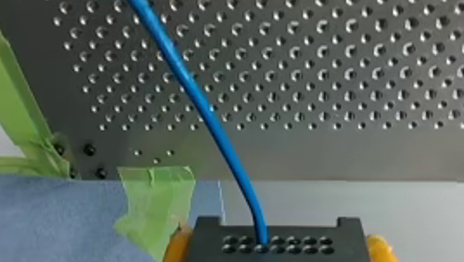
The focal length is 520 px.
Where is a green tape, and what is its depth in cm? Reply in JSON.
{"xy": [158, 188], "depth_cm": 50.2}
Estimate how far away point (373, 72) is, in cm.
38.7
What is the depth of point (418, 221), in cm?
54.3
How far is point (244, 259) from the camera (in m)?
0.113
